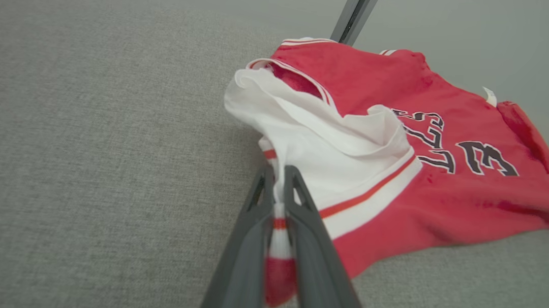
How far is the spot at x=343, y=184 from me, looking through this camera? About 13.3 centimeters.
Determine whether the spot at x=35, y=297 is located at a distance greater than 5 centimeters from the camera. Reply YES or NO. YES
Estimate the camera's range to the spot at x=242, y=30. 30.8 centimeters, roughly.
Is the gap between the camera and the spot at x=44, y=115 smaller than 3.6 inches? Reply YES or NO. NO
